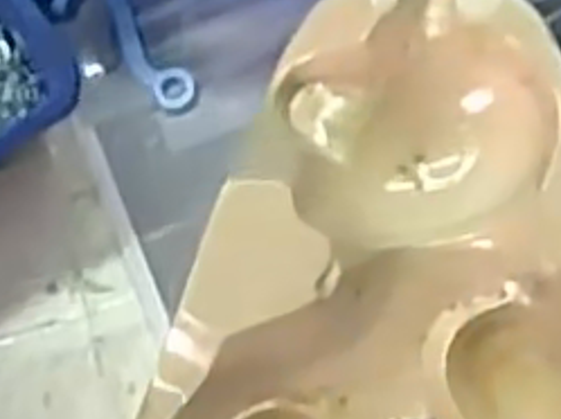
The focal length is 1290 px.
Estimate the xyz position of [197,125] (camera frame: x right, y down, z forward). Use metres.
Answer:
(-0.028, -0.028, 0.439)

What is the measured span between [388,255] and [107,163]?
0.11m

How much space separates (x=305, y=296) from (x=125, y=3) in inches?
5.30

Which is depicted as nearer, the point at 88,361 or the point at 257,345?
the point at 257,345

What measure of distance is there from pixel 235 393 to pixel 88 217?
8.7 cm

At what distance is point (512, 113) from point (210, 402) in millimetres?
123

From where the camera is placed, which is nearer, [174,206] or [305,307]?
[305,307]

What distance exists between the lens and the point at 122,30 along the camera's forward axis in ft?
1.44

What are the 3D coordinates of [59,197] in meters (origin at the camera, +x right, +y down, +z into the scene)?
(-0.073, -0.004, 0.431)

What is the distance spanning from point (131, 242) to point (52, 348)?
0.04m

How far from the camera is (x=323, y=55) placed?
15.50 inches

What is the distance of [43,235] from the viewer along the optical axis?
43.0 centimetres

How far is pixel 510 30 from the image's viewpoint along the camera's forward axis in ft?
1.24

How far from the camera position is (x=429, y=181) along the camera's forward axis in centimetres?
39.9

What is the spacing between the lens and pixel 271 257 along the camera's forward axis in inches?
14.48

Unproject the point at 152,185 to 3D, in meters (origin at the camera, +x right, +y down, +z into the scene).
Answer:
(-0.043, -0.008, 0.431)

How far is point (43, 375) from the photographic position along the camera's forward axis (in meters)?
0.42

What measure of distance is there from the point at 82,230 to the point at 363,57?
0.11 m

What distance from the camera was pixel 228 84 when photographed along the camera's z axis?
1.458 feet

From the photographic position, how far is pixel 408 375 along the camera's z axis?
0.39 metres

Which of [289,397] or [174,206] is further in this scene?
[174,206]
